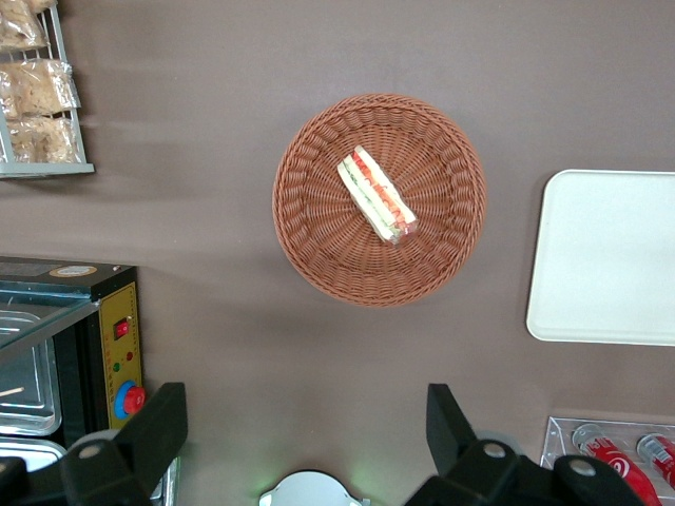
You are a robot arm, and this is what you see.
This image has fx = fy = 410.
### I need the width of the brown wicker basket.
28.8 centimeters

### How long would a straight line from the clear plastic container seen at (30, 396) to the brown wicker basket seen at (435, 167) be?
69.3 centimeters

